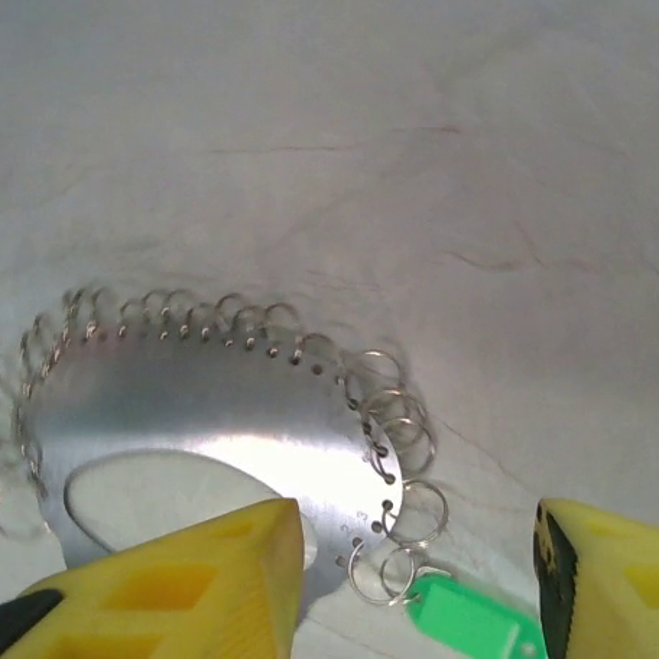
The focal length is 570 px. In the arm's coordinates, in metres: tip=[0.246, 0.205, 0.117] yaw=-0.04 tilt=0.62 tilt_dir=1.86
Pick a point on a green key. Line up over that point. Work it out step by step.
Green key: pixel (476, 626)
Going straight down, the gripper lands at: (486, 454)
Gap right in the image ≈ -0.005 m
Gap up in the image ≈ -0.056 m
Image right, in the arm's axes = (cos(yaw), sin(yaw)) = (cos(-0.04), sin(-0.04)) = (0.999, -0.040)
Image up, in the arm's axes = (-sin(yaw), cos(yaw)) = (0.040, 0.999)
Move = gap right × image right + gap up × image up = -0.005 × (0.999, -0.040) + (-0.056) × (0.040, 0.999) = (-0.007, -0.056) m
Target = tip + move = (0.246, 0.205) + (-0.007, -0.056) = (0.239, 0.149) m
Distance to move = √((-0.007)² + (-0.056)²) = 0.056 m
Lined up before the move (within 0.02 m)? 0.056 ≥ 0.02, so no
